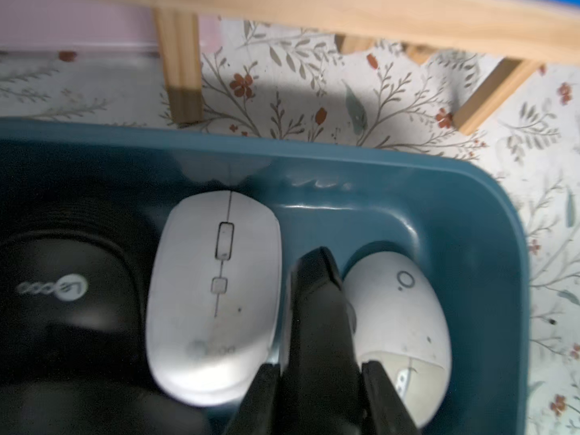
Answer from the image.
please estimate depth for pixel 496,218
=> 12 centimeters
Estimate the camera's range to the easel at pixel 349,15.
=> 8 centimeters
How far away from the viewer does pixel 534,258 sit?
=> 20 centimeters
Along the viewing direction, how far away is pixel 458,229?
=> 14 centimeters
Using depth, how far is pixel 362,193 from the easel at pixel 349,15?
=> 9 centimeters
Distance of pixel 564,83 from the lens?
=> 20 centimeters
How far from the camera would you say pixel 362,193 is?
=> 15 centimeters
